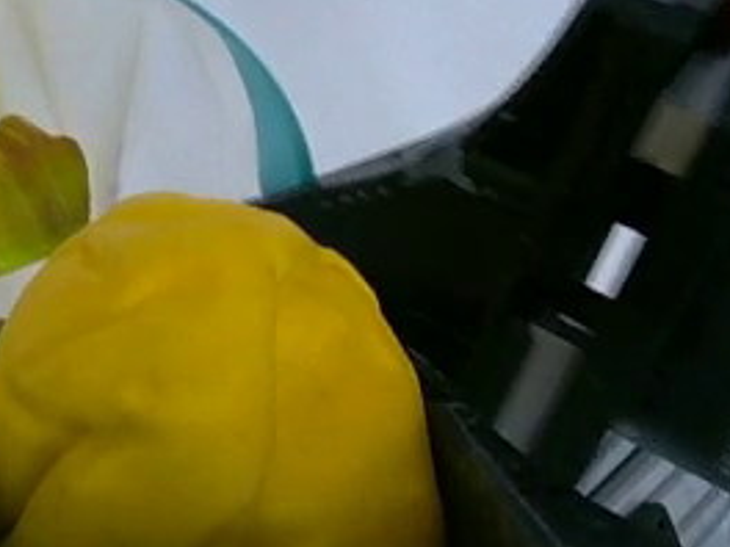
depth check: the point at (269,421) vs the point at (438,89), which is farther point at (438,89)
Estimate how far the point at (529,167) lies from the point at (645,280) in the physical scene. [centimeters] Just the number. 3
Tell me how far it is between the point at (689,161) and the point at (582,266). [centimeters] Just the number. 3
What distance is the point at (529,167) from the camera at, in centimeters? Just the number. 18
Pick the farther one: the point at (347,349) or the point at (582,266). point at (582,266)
